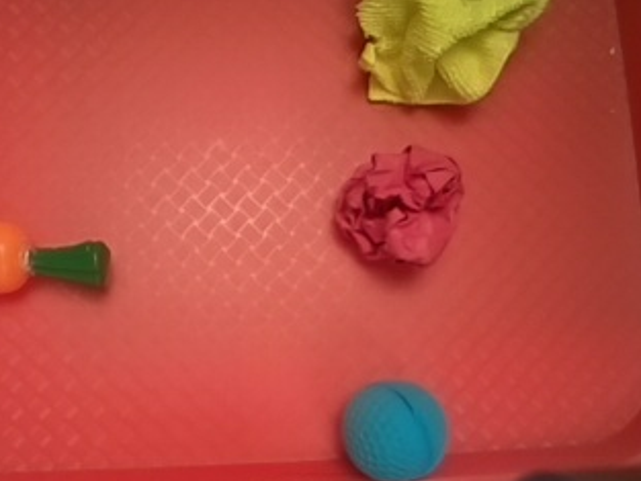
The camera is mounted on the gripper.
For this image, determine the depth of the crumpled red cloth near [400, 209]. [mm] Tell me briefly.
=> Roughly 274 mm from the viewpoint.
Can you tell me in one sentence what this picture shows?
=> A red textured tray holds a yellow-green cloth, a crumpled pinkish-red ball that looks like paper, a blue ball, and an orange object with a green end partly out of view.
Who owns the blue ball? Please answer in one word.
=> Unknown
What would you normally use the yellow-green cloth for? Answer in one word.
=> Cleaning
